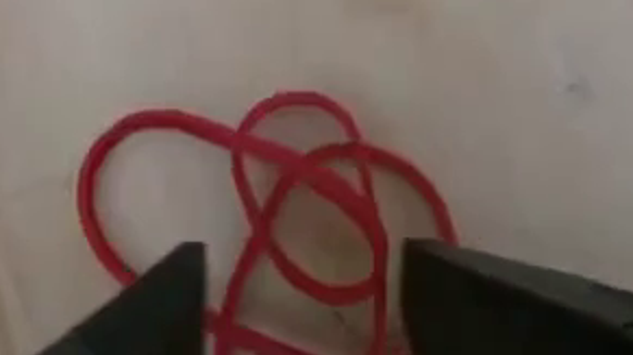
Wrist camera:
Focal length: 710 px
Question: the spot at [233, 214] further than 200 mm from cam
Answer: No.

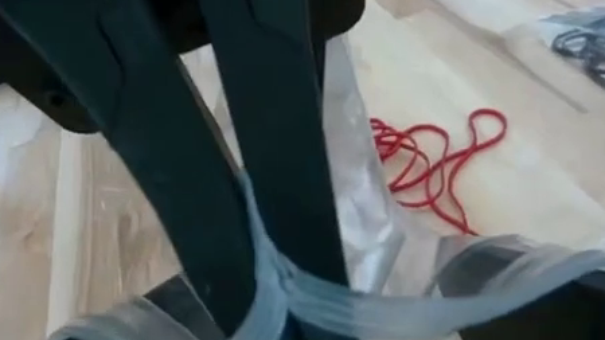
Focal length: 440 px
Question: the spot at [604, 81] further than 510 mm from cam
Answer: No.

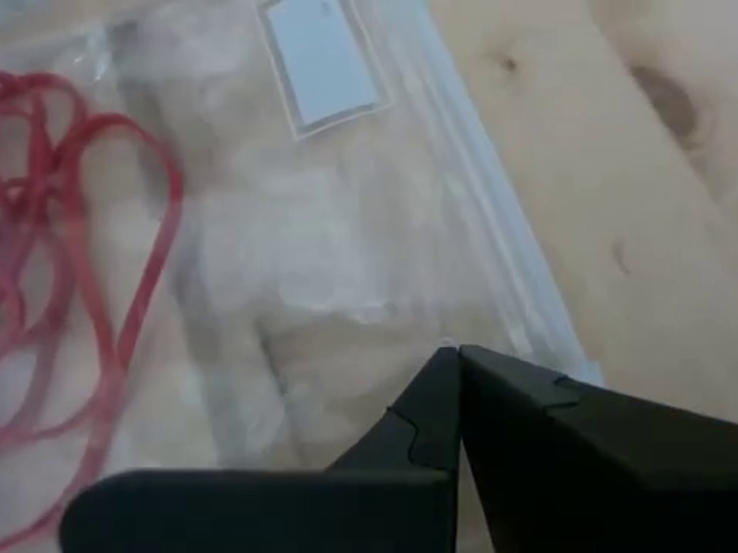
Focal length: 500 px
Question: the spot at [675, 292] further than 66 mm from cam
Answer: Yes.

